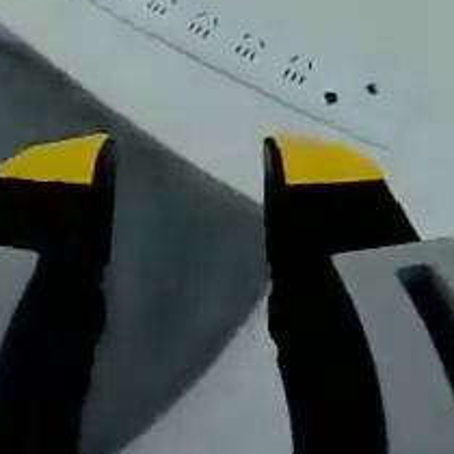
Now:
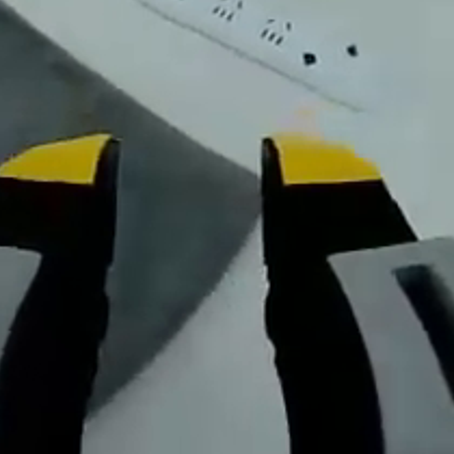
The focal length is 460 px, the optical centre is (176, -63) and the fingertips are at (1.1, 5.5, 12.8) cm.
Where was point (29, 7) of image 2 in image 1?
[49, 46]
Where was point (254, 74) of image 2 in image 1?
[277, 114]
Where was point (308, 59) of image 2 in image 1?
[329, 98]
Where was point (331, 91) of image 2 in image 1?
[354, 130]
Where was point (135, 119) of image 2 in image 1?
[161, 162]
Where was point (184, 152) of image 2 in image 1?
[211, 193]
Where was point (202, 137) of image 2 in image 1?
[226, 177]
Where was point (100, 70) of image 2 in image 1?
[124, 112]
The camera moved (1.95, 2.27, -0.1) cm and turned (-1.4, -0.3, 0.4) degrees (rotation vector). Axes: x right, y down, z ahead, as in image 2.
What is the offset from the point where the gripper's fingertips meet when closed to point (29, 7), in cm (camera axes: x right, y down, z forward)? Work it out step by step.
In image 1: (49, 46)
Lens distortion: too large to triangulate
Depth ~ 36.0 cm
Right of the camera ~ -12.0 cm
Down from the camera ~ 5.8 cm
Offset = (right, down, depth) - fingertips = (-12.0, 5.8, 36.0) - (1.1, 5.5, 12.8) = (-13.1, 0.3, 23.2) cm
Would the fingertips close on that exact spot? no
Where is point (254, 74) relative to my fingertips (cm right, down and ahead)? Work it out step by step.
In image 1: (277, 114)
Lens distortion: too large to triangulate
Depth ~ 30.5 cm
Right of the camera ~ 5.4 cm
Down from the camera ~ 9.5 cm
Offset = (right, down, depth) - fingertips = (5.4, 9.5, 30.5) - (1.1, 5.5, 12.8) = (4.3, 4.0, 17.7) cm
Would the fingertips close on that exact spot? no
